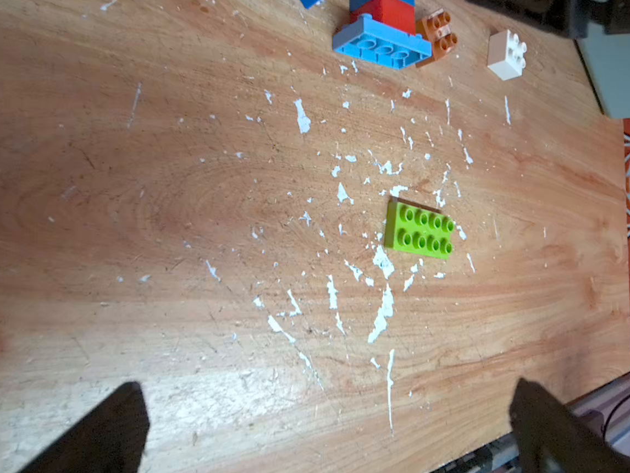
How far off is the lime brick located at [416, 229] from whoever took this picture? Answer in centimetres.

Approximately 27.1 cm

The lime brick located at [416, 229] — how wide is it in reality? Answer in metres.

Approximately 0.031 m

